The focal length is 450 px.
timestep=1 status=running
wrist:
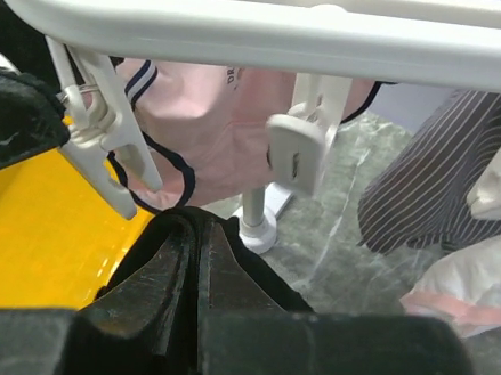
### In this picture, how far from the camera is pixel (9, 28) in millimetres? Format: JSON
{"value_mm": 101}

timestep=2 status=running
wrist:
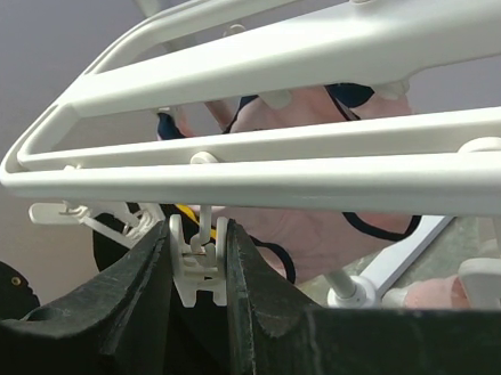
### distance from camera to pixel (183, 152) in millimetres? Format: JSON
{"value_mm": 142}

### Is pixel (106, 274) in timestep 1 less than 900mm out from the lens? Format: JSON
{"value": true}

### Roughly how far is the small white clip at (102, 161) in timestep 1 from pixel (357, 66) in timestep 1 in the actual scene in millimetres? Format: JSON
{"value_mm": 61}

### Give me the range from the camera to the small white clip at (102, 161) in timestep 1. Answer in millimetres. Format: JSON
{"value_mm": 105}

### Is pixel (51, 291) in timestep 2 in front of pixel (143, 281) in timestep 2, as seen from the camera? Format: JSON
{"value": false}

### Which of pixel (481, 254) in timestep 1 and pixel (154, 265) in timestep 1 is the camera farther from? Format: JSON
{"value": "pixel (481, 254) in timestep 1"}

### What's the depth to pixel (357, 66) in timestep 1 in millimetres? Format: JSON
{"value_mm": 88}

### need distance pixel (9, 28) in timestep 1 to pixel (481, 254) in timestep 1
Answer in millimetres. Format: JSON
{"value_mm": 212}

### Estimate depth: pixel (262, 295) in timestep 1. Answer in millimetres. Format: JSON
{"value_mm": 88}

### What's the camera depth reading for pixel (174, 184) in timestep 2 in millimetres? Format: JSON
{"value_mm": 135}

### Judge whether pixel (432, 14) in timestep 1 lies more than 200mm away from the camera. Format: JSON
{"value": false}

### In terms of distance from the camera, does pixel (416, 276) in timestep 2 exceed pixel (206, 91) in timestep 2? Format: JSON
{"value": true}

